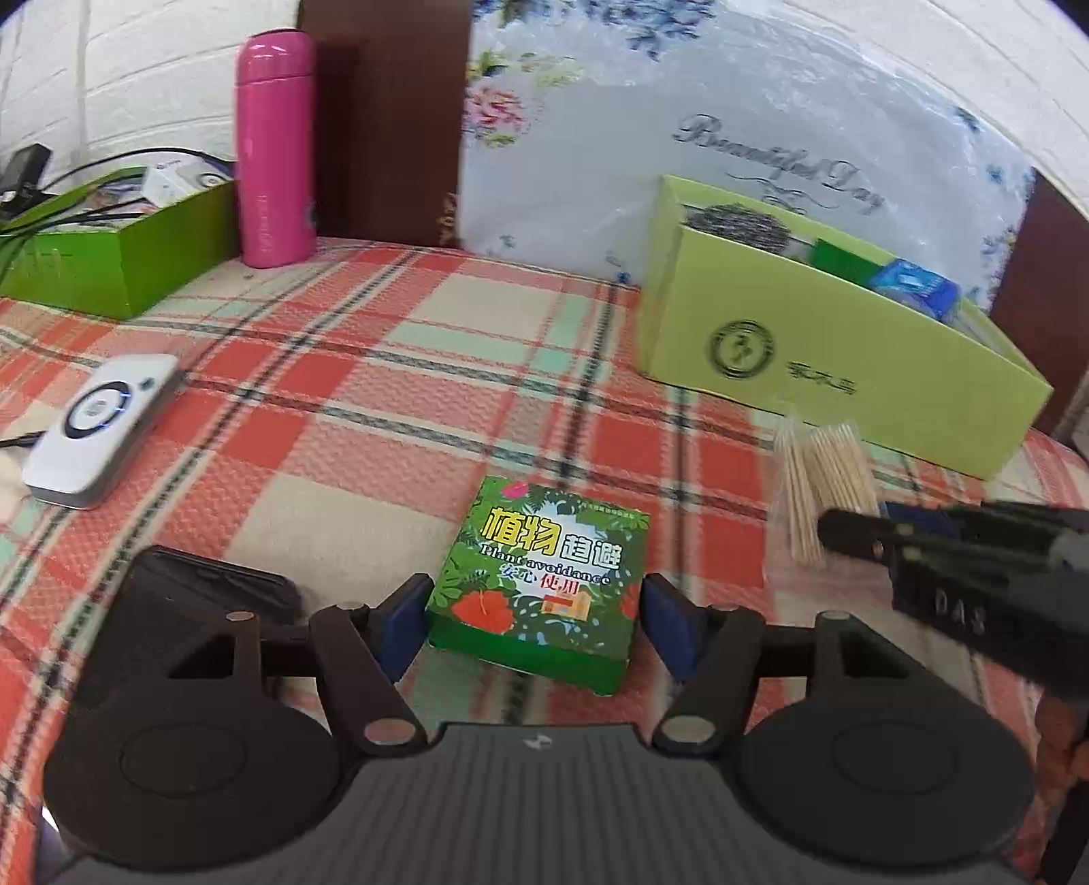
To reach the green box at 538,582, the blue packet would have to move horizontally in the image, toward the left.
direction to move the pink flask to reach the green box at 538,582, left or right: right
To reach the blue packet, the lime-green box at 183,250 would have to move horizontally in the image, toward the right.
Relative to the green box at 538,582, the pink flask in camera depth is farther.
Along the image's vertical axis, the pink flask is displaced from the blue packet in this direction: up.
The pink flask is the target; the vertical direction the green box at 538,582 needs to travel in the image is up.
